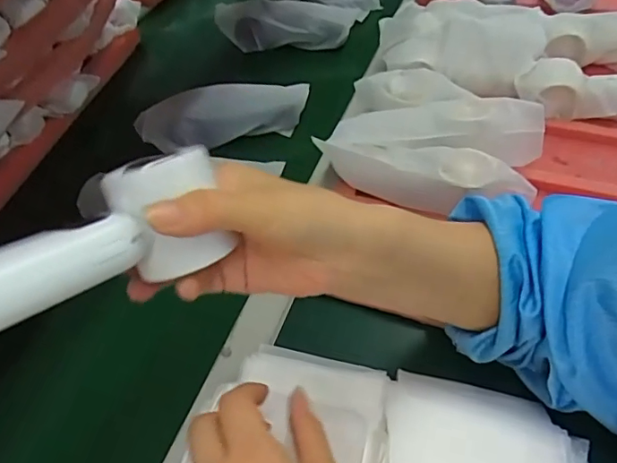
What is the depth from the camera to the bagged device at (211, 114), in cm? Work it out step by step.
Edge pixels: (135, 129), (307, 100)
True size across the view ~ 20.6 cm
Apparent size = sqrt((307 - 135)**2 + (129 - 100)**2) = 174 px
Focal length ~ 520 px
Distance = focal length * true size / apparent size = 520 * 20.6 / 174 = 61.6 cm
